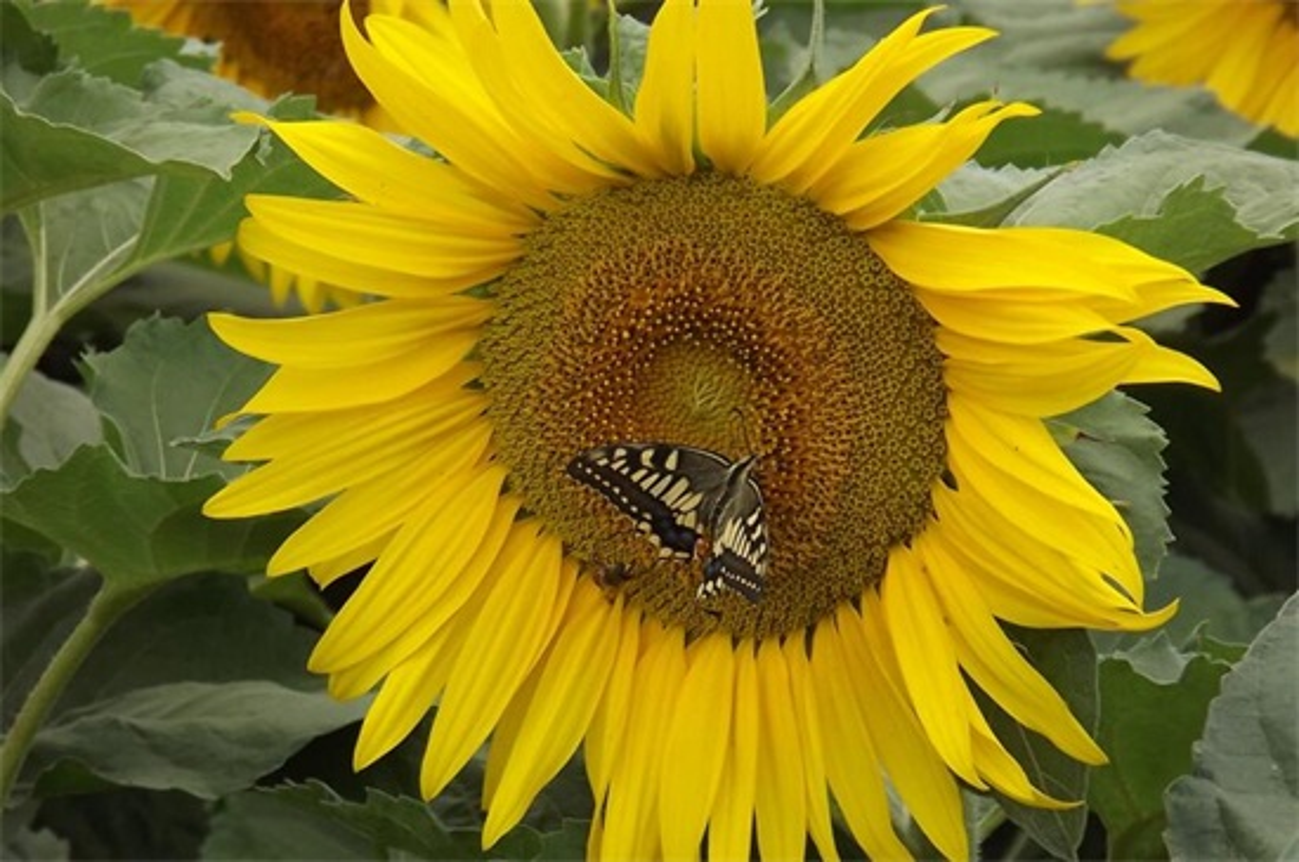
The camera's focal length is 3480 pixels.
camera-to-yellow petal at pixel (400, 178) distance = 837 mm
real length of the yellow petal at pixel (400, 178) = 75 mm
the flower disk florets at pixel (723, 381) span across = 119 mm
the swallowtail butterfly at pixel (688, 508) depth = 836 mm
